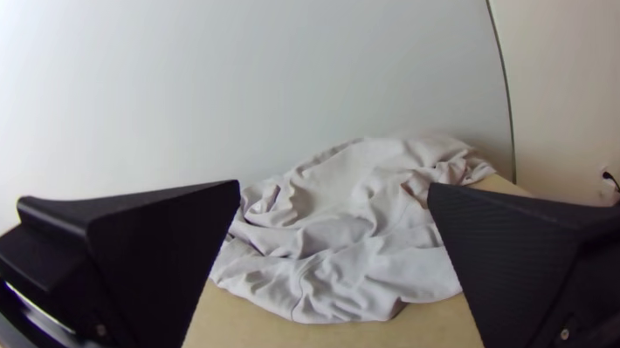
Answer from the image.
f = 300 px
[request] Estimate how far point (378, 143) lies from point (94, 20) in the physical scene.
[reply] 64.4 centimetres.
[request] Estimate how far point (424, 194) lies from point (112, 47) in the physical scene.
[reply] 64.2 centimetres.
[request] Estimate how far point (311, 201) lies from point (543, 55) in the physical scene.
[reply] 71.7 centimetres.
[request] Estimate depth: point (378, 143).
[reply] 44.3 centimetres.
